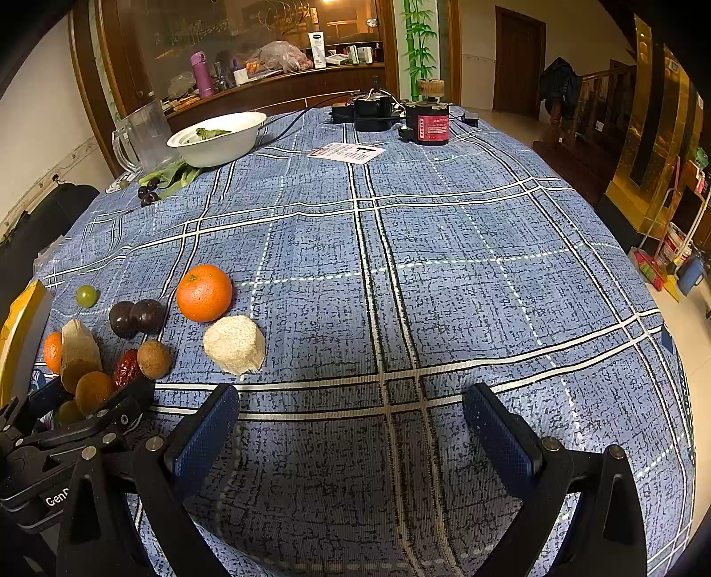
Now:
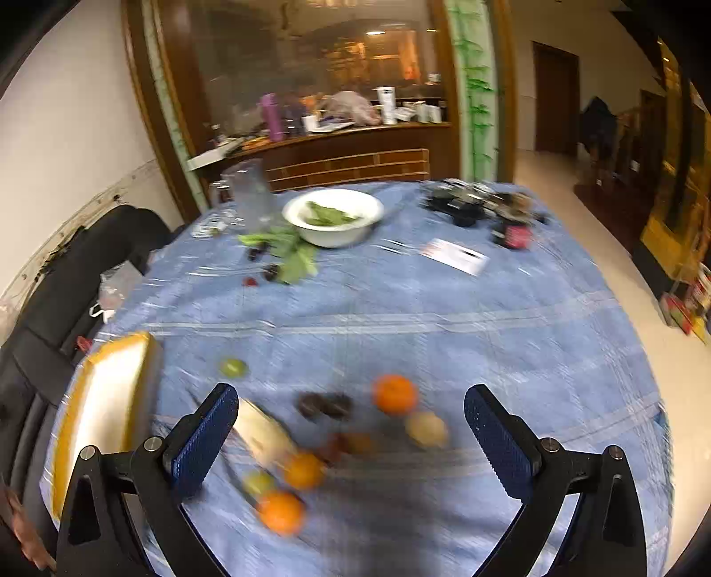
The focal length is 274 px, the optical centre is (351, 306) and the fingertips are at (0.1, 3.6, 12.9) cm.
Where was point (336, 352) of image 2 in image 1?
[176, 261]
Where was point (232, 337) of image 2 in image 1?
[99, 269]
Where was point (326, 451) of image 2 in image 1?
[118, 371]
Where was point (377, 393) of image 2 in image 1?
[178, 289]
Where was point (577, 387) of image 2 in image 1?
[517, 280]
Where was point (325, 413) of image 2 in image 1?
[133, 325]
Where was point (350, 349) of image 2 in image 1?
[191, 254]
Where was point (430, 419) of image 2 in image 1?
[236, 320]
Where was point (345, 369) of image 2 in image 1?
[177, 277]
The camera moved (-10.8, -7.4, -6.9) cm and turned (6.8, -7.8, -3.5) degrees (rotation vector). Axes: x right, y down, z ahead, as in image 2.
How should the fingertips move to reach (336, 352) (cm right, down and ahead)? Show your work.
Match in image 1: (176, 261)
Lens distortion: too large to triangulate
Depth ≈ 29.0 cm
Right of the camera = (x − centre x) × depth ÷ focal length = (336 − 351) × 29.0 ÷ 274 = -1.6 cm
Down from the camera = (y − centre y) × depth ÷ focal length = (352 − 306) × 29.0 ÷ 274 = 4.9 cm
Offset = (right, down, depth) − fingertips = (-1.6, 4.9, 29.0) − (0.1, 3.6, 12.9) = (-1.7, 1.3, 16.1) cm
Between the fingers? no
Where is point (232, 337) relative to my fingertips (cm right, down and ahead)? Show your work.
Match in image 1: (99, 269)
Lens distortion: too large to triangulate
Depth ≈ 32.7 cm
Right of the camera ≈ -15.2 cm
Down from the camera ≈ 4.0 cm
Offset = (right, down, depth) − fingertips = (-15.2, 4.0, 32.7) − (0.1, 3.6, 12.9) = (-15.3, 0.4, 19.8) cm
Between the fingers? no
